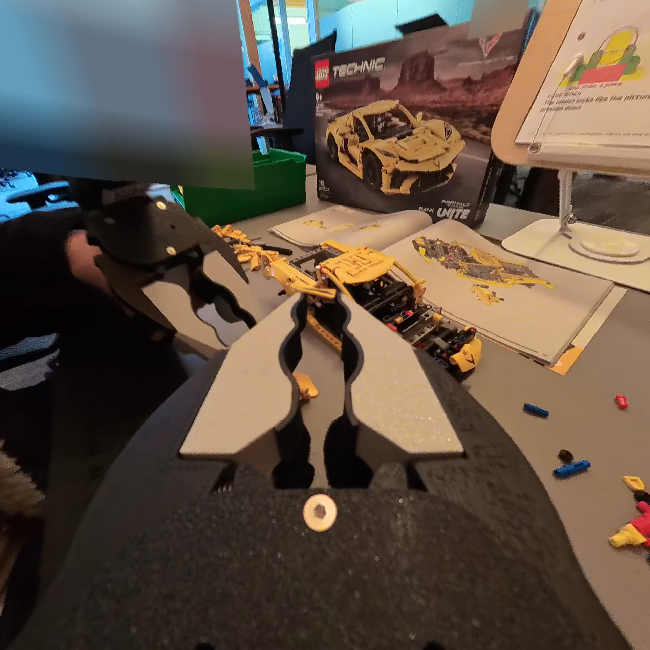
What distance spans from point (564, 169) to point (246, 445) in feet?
1.605

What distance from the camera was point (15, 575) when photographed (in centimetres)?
16.8

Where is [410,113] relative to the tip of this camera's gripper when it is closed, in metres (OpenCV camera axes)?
(0.146, -0.344, 0.311)

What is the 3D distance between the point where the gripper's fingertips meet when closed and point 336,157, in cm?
57.5

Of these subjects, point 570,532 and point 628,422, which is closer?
point 570,532

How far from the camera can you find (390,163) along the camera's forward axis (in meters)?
0.525

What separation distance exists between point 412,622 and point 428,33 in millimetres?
609

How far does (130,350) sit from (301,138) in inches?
53.97

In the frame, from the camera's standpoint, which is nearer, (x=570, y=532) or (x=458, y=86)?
(x=570, y=532)

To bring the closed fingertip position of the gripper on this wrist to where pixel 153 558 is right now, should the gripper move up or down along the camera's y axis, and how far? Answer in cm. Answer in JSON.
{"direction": "down", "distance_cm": 5.3}

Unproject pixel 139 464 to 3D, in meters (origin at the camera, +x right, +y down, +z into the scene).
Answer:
(-0.042, 0.031, 0.061)

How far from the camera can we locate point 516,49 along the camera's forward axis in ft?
1.139

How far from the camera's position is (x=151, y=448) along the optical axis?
64mm

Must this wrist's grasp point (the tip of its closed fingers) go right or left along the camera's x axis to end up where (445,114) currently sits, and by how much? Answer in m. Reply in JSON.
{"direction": "right", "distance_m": 0.190}

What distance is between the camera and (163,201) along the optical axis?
0.227 meters

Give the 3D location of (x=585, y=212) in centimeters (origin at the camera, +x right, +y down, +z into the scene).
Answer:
(202.2, -87.4, 211.7)

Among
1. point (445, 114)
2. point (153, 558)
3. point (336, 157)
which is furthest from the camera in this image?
point (336, 157)

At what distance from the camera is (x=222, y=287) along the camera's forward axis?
0.768 feet

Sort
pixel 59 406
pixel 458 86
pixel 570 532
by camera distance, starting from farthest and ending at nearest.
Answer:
pixel 458 86 > pixel 59 406 > pixel 570 532

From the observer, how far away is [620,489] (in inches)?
6.77

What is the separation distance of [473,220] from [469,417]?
509 mm

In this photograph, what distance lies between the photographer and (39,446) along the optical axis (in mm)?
211

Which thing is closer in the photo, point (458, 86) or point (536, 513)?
point (536, 513)

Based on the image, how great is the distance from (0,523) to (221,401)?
232mm

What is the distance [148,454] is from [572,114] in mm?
486

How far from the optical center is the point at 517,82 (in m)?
0.351

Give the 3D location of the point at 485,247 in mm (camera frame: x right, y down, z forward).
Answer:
(241, -116, 410)
